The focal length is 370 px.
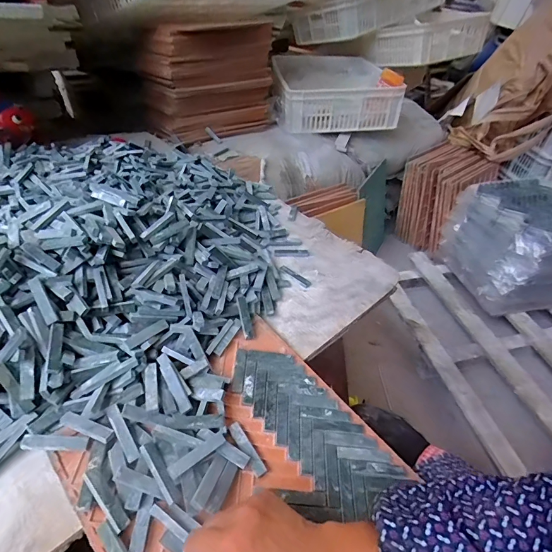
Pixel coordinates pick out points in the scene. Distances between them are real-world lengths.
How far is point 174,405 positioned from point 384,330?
846 mm

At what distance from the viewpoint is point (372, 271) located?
65.4 cm

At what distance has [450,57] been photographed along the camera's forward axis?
188.2cm

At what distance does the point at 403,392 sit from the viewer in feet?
3.33

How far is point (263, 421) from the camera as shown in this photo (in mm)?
441

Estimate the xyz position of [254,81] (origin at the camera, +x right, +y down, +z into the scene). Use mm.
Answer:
(-61, -563, 1077)

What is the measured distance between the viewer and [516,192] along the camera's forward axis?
1.19 metres

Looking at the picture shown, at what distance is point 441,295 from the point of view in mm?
1265

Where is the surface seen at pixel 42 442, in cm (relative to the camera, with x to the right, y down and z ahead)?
(-24.1, 17.2, 38.4)

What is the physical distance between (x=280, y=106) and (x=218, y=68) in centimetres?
26.1

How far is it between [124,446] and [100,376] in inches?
3.32

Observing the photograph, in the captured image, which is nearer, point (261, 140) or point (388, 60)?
point (261, 140)

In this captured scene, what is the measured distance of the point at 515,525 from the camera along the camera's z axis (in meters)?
0.28

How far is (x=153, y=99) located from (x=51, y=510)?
97.1cm

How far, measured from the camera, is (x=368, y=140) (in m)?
1.34

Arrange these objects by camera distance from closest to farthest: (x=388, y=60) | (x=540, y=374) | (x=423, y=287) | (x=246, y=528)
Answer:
(x=246, y=528) < (x=540, y=374) < (x=423, y=287) < (x=388, y=60)

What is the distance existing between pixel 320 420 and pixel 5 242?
1.526 feet

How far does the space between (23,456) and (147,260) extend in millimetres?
266

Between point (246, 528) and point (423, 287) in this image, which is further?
point (423, 287)

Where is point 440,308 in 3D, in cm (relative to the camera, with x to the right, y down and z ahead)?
(56.1, 11.1, 126.8)

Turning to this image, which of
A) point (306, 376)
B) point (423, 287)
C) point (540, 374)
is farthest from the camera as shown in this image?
point (423, 287)

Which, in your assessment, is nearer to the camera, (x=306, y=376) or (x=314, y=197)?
(x=306, y=376)

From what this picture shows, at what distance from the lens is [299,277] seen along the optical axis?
62.9 centimetres
